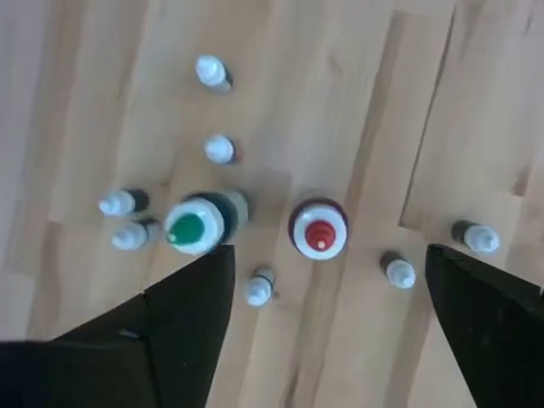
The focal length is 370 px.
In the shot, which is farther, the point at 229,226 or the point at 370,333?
the point at 370,333

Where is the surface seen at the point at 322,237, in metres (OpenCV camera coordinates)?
(0.025, 0.017, 0.181)

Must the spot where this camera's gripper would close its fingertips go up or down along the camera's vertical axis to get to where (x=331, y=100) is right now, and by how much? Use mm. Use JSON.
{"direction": "up", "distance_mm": 96}

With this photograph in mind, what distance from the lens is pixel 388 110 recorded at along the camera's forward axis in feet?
0.880

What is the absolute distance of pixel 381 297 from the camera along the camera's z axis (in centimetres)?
27.9

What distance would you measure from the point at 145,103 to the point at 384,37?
0.185 meters

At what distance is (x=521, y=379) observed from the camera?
0.218 ft

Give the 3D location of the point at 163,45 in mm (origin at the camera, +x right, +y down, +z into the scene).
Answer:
(-80, -118, 281)

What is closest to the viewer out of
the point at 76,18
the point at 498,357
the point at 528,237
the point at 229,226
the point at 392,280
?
the point at 498,357

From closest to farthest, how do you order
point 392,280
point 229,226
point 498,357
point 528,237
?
point 498,357
point 229,226
point 392,280
point 528,237

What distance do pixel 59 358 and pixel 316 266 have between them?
0.251 meters

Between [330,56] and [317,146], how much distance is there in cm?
6.8

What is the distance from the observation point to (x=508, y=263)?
267 millimetres

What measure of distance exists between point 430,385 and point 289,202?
18.2 cm

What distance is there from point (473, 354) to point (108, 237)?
27.5 centimetres

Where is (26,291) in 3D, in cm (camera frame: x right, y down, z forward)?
(-19.0, 6.8, 30.2)

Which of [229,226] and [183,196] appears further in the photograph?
[183,196]

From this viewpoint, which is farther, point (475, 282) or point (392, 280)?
point (392, 280)

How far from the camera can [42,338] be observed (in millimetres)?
307

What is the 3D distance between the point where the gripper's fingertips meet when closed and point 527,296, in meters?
0.049

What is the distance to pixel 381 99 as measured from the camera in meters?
0.268

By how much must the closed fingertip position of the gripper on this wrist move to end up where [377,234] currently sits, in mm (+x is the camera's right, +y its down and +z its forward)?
(61, 5, 168)

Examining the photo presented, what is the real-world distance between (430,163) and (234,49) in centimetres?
17.0

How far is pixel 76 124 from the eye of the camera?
29.0 centimetres

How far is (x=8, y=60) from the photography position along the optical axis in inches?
11.48

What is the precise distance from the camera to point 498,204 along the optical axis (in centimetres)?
26.4

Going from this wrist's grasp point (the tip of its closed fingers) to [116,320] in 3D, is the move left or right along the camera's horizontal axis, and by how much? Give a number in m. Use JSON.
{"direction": "left", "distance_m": 0.046}
